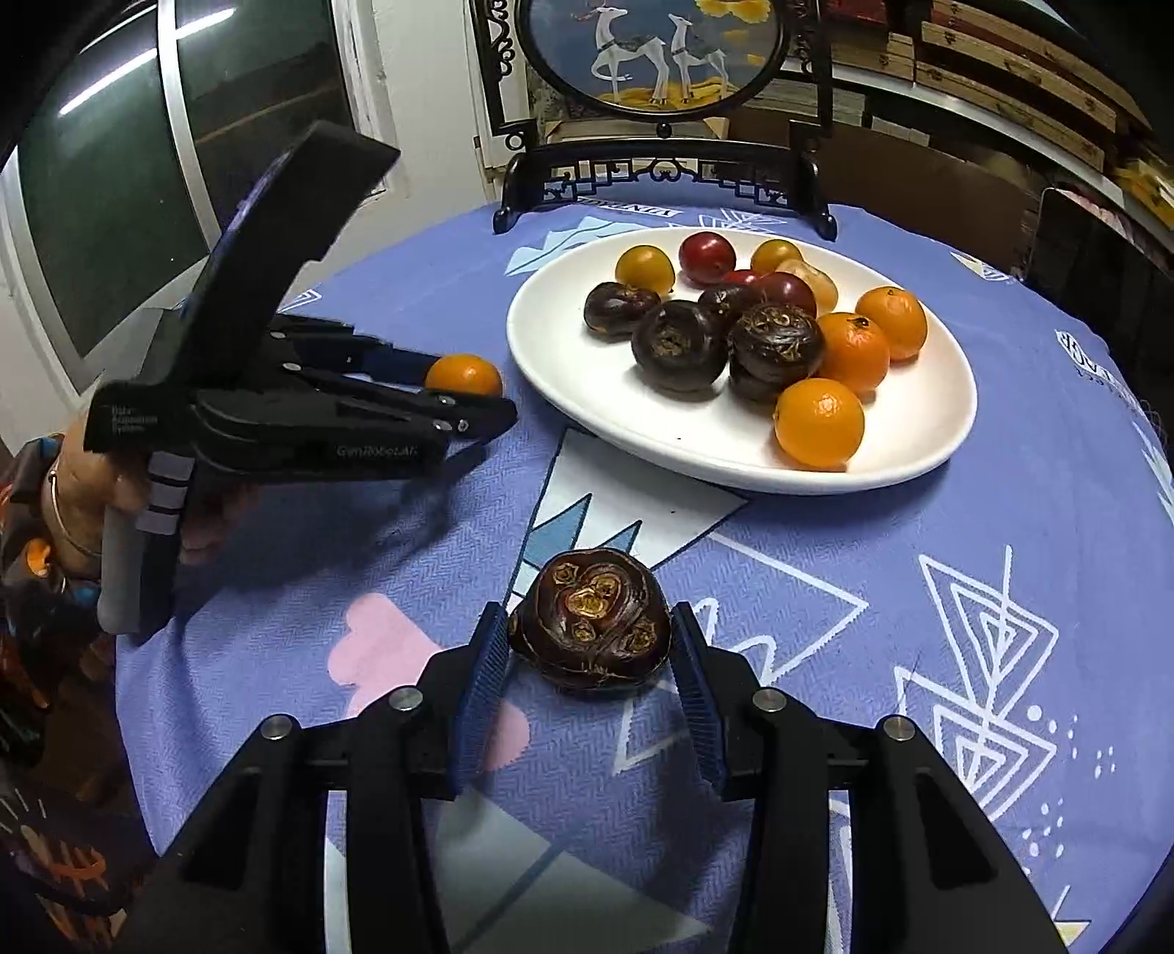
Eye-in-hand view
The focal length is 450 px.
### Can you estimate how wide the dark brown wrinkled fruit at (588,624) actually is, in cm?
4.0 cm wide.

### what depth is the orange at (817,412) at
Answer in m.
Looks like 0.152 m.

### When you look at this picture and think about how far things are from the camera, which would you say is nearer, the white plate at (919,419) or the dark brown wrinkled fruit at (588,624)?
The dark brown wrinkled fruit is closer.

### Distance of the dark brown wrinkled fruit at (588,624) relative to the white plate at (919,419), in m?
The distance is about 0.185 m.

